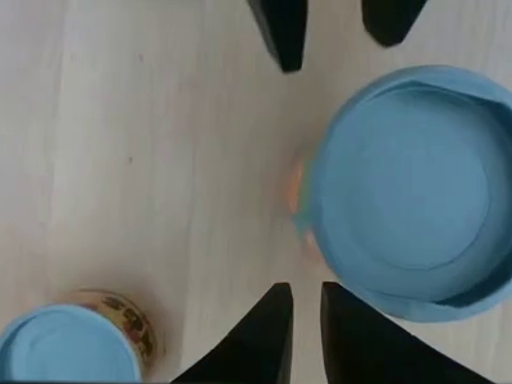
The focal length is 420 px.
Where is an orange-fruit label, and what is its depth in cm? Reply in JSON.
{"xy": [136, 327], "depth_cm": 18.7}
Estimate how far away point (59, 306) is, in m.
0.171
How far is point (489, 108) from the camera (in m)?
0.106
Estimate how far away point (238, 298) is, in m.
0.159
